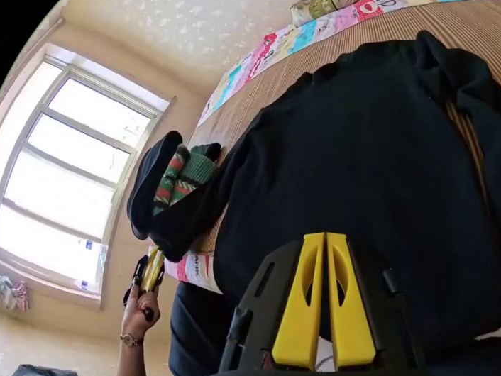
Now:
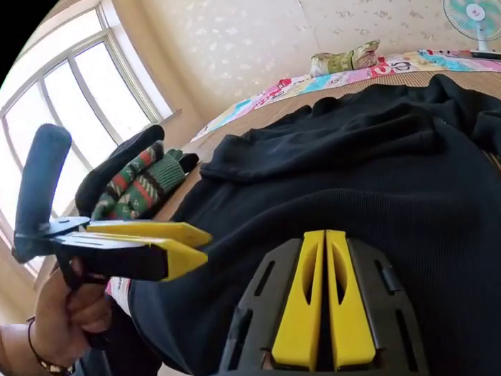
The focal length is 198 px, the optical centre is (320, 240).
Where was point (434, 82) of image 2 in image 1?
[421, 39]
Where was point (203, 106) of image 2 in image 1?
[196, 85]
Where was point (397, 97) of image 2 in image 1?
[390, 56]
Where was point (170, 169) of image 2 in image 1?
[202, 166]
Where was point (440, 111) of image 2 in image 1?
[427, 82]
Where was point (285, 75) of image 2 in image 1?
[268, 30]
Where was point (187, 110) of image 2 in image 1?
[182, 94]
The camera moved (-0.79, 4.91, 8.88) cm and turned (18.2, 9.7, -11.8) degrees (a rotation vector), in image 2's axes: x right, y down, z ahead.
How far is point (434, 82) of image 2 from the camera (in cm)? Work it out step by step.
Match in image 1: (421, 39)
Lens distortion: too large to triangulate
Depth ≈ 24.1 cm
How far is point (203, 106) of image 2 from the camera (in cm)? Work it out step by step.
Match in image 1: (196, 85)
Lens distortion: too large to triangulate
Depth ≈ 155.9 cm
